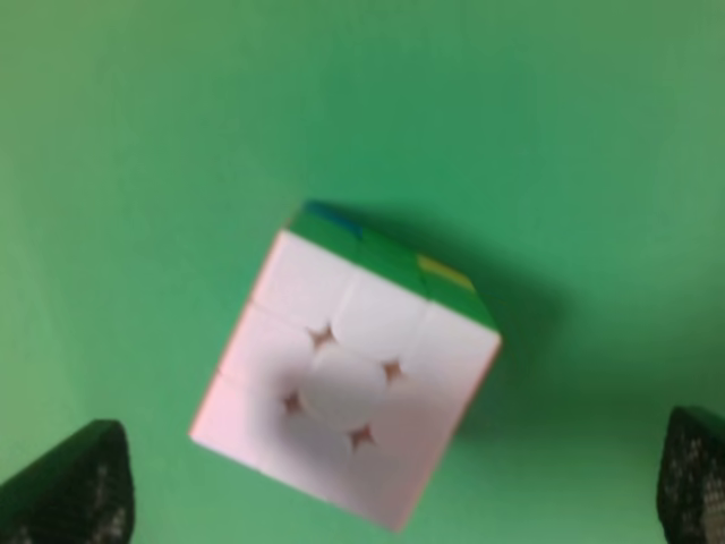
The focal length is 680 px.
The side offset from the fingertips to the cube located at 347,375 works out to 0.3 in left.
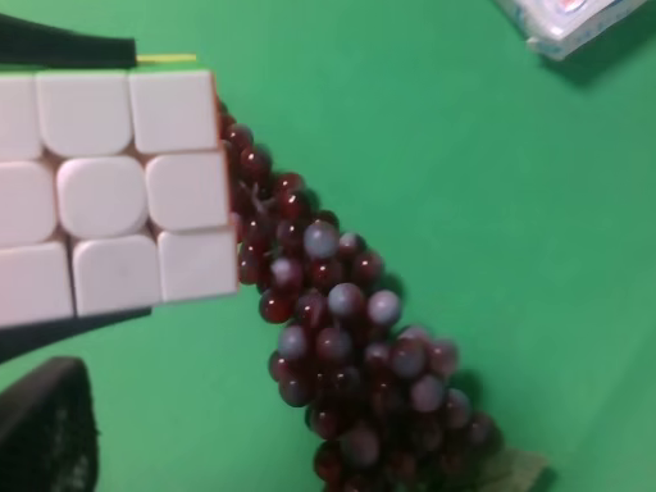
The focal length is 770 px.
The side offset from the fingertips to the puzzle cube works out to 2.5 in left.
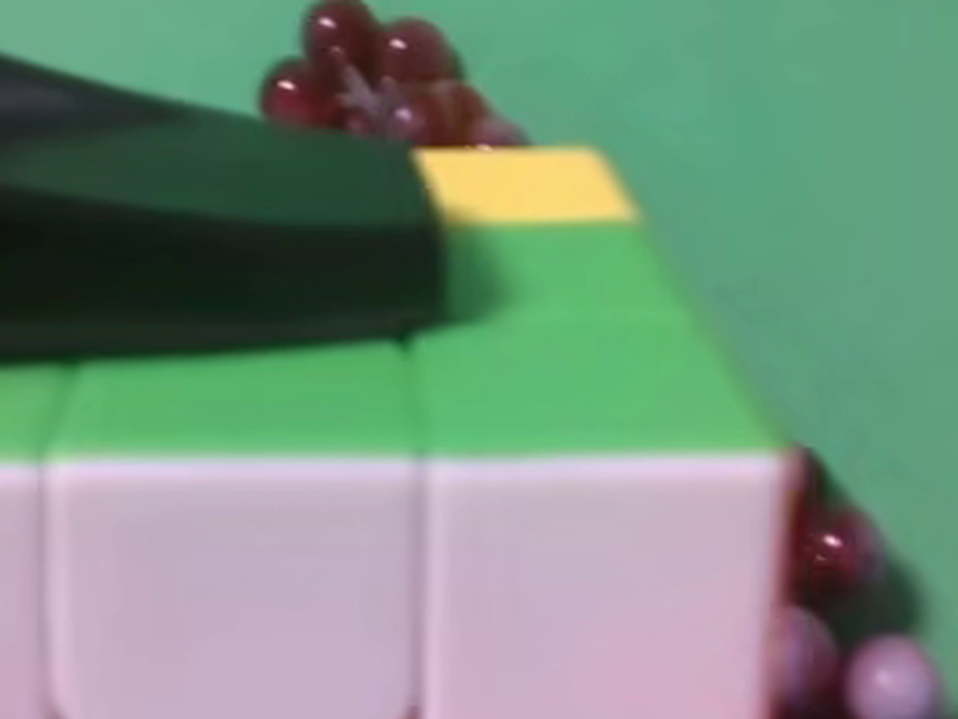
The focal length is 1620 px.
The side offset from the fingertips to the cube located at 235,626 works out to 0.5 in left.
